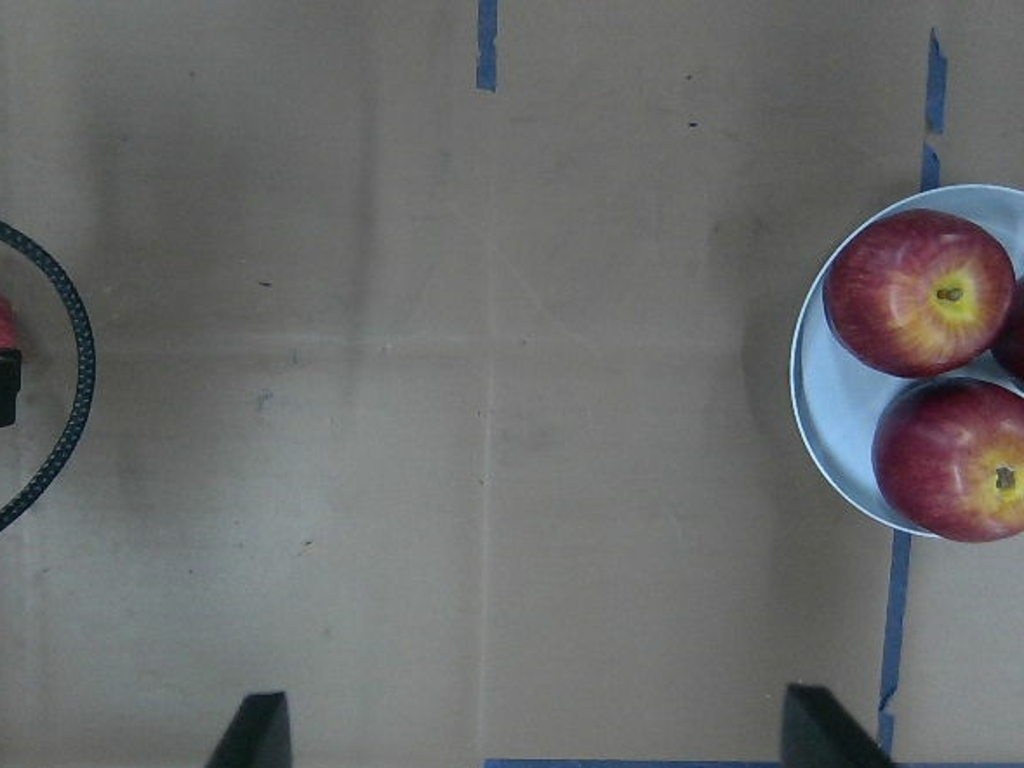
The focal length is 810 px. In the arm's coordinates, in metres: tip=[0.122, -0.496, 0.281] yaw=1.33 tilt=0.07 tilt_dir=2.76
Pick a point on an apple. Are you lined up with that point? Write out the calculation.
Apple: pixel (917, 291)
Going straight down, the gripper lands at: (490, 500)
Error right in the picture ≈ 0.188 m
Error up in the picture ≈ 0.101 m
Picture right, in the arm's axes = (cos(yaw), sin(yaw)) = (cos(1.33), sin(1.33)) = (0.238, 0.971)
Picture up, in the arm's axes = (-sin(yaw), cos(yaw)) = (-0.971, 0.238)
Move = error right · picture right + error up · picture up = 0.188 · (0.238, 0.971) + 0.101 · (-0.971, 0.238) = (-0.053, 0.207) m
Goal = tip + move = (0.122, -0.496) + (-0.053, 0.207) = (0.069, -0.289) m
Length of the move = √((-0.053)² + 0.207²) = 0.214 m
Lined up (within 0.02 m)? 0.214 ≥ 0.02, so no
